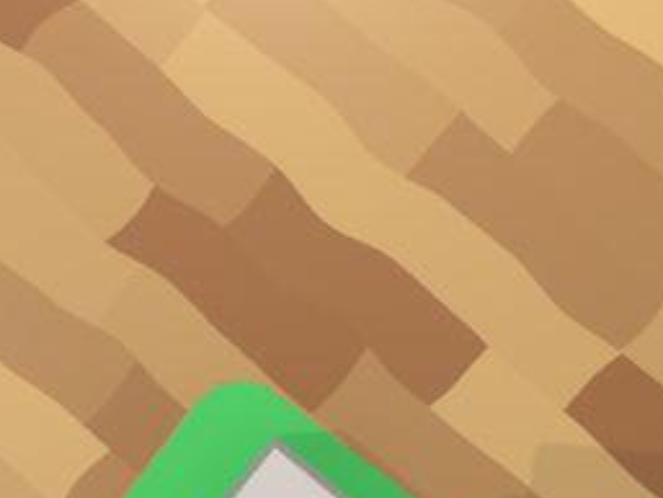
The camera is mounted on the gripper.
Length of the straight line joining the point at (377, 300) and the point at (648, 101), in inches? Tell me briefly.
Roughly 2.5 inches.
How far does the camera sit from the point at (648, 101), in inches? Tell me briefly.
About 8.9 inches from the camera.
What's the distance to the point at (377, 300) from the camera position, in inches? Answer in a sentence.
The point at (377, 300) sits about 8.7 inches away.
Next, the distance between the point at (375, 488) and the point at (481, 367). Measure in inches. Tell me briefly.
1.2 inches
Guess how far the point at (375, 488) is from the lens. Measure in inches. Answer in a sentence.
It's 8.6 inches away.
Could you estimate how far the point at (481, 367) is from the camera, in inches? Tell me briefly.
Maybe 8.7 inches.
